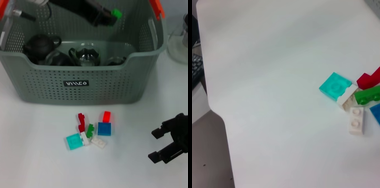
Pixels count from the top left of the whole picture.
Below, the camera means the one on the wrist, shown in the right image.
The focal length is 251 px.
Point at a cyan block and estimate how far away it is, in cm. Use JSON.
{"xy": [335, 86], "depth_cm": 33.5}
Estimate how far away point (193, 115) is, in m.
0.770
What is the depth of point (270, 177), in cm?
31.7
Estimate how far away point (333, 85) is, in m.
0.337
